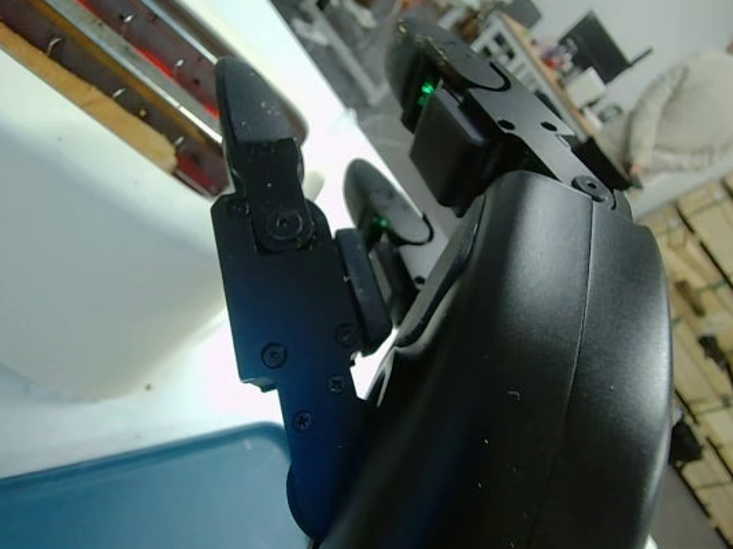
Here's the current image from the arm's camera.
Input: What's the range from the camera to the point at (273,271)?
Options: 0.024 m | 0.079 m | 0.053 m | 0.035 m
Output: 0.079 m
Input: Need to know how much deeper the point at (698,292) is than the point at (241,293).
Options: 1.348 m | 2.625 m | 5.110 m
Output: 2.625 m
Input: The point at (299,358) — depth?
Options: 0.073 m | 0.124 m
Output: 0.073 m
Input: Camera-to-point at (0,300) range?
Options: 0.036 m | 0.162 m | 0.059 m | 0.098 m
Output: 0.162 m
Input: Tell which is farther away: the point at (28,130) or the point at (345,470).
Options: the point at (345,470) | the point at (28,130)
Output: the point at (28,130)
